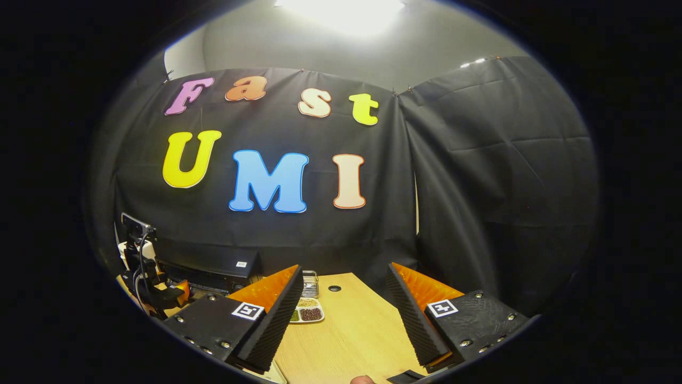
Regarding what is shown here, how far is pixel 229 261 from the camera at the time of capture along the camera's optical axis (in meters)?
0.398

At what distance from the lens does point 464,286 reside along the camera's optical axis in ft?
1.747

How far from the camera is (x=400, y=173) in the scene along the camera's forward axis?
82.9 centimetres

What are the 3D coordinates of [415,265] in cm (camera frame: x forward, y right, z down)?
(82.5, 41.1, 44.5)

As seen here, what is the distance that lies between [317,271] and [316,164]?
53.2cm

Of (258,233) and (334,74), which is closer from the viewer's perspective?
(258,233)

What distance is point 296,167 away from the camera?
0.665 metres

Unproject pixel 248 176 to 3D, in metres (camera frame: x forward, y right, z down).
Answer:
(0.591, -0.371, -0.087)

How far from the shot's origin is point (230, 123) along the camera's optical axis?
0.555 meters

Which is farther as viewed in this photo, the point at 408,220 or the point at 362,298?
the point at 408,220

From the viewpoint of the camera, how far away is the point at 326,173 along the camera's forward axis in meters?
0.715

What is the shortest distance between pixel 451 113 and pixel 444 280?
3.117ft

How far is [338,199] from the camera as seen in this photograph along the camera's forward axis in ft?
2.387

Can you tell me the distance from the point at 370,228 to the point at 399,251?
22.6 cm

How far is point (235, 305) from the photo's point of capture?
0.060m

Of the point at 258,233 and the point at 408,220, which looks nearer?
the point at 258,233

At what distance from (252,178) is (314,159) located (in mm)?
272
